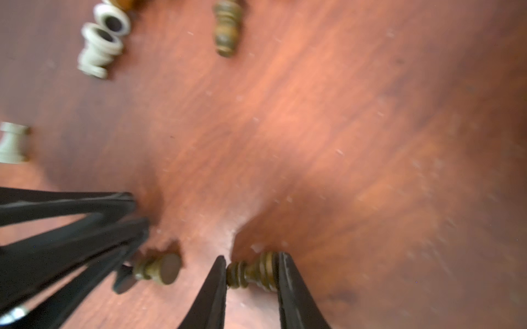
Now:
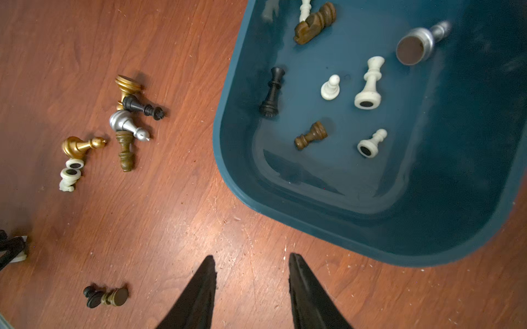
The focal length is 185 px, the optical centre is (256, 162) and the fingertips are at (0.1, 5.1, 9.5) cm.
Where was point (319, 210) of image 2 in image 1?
out of view
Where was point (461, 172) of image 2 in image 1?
out of view
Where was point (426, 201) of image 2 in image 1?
out of view
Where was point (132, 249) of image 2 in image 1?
[204, 215]
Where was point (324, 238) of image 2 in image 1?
out of view
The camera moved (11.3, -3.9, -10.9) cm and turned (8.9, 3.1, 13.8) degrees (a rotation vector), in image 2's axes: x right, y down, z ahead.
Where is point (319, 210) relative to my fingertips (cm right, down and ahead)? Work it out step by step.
Match in image 1: out of view, so can't triangulate
Estimated depth ~ 15.7 cm
Right of the camera ~ 5.4 cm
Down from the camera ~ 3.8 cm
Offset = (right, down, depth) - fingertips = (5.4, 3.8, 15.7) - (0.1, 5.1, 9.5) = (5.3, -1.3, 6.2) cm
Between the fingers? no
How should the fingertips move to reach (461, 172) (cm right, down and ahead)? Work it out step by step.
Match in image 1: out of view, so can't triangulate
Estimated depth ~ 11.4 cm
Right of the camera = (x - centre x) * depth / focal length = (461 - 256) * 11.4 / 185 = 12.6 cm
Down from the camera = (y - centre y) * depth / focal length = (172 - 162) * 11.4 / 185 = 0.6 cm
Offset = (right, down, depth) - fingertips = (12.6, 0.6, 11.4) - (0.1, 5.1, 9.5) = (12.5, -4.5, 1.9) cm
Between the fingers? no
